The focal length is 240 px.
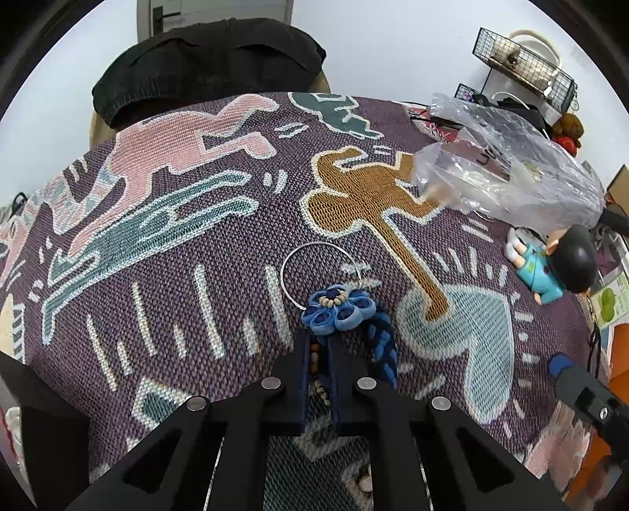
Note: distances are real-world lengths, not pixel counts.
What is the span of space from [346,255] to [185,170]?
0.173 metres

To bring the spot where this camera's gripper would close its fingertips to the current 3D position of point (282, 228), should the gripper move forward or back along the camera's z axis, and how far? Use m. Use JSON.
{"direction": "forward", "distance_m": 0.036}

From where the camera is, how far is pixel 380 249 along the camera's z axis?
6.61 inches

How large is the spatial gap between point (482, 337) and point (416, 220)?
0.109m

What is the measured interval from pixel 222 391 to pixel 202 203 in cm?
13.9

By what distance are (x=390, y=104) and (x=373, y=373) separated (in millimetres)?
395

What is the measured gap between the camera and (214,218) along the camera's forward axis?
0.538 ft

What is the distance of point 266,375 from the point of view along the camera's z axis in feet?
0.380

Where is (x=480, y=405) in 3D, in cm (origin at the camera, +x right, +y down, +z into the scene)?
(10.7, 8.6, 11.4)

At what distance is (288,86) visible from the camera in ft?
1.120

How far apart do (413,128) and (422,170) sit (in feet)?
0.609

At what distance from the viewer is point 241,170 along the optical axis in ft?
0.652

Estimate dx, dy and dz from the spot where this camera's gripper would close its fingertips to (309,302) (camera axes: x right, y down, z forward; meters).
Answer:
(-0.004, -0.019, 0.004)

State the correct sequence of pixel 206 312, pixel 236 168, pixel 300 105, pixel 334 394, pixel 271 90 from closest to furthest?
pixel 334 394
pixel 206 312
pixel 236 168
pixel 300 105
pixel 271 90

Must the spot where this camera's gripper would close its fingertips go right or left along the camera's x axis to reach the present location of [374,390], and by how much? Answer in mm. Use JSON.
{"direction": "right", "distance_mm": 19}

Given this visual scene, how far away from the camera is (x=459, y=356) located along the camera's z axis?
0.131 metres

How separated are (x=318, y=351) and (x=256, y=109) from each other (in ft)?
0.894

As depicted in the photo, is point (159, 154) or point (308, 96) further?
point (308, 96)

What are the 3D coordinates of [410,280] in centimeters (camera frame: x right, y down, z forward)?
(6.4, 0.5, 15.7)

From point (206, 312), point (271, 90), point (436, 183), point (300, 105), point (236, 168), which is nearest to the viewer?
point (206, 312)

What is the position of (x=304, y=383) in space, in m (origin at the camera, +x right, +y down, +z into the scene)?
(-0.004, 0.039, 0.079)

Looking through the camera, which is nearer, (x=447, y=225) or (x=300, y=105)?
(x=447, y=225)

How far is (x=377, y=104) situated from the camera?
305 millimetres

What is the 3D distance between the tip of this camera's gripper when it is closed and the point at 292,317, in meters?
0.017

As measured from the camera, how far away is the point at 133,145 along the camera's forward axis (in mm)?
181

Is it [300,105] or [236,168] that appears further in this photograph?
[300,105]

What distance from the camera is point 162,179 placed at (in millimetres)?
185
